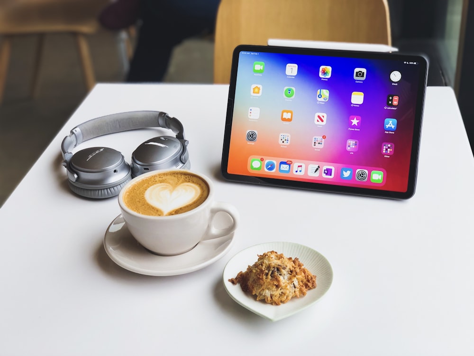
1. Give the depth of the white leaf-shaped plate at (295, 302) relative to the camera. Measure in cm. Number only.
71.5
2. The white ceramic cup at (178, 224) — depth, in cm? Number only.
73.7
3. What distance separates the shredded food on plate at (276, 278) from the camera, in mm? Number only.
715
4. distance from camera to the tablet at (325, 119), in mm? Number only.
902
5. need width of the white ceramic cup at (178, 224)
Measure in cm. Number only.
8.7
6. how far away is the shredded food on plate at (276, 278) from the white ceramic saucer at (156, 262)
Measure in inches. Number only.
5.3
